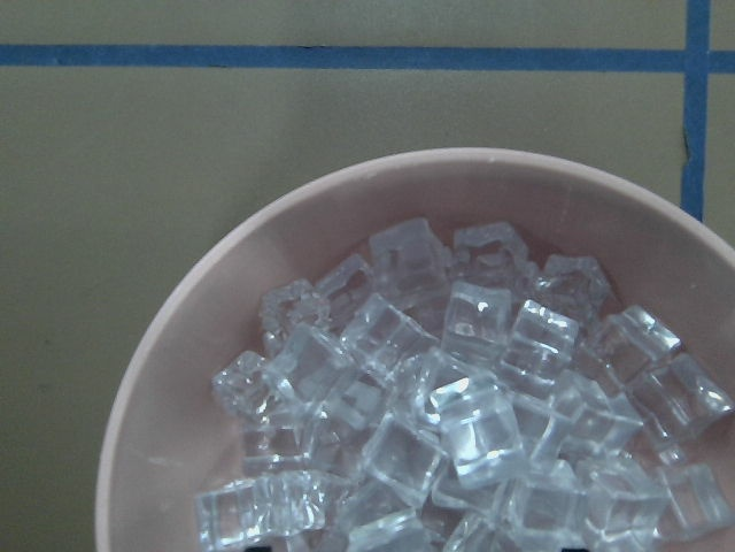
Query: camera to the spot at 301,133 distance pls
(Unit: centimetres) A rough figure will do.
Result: 24 centimetres.
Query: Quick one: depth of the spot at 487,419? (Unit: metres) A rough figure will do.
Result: 0.16 metres.
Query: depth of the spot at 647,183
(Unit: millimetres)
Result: 233 millimetres.
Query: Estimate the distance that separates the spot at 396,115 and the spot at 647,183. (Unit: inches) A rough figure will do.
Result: 4 inches.
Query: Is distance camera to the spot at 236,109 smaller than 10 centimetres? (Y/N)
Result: N.
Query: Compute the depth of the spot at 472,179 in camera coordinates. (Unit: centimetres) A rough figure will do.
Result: 15 centimetres.
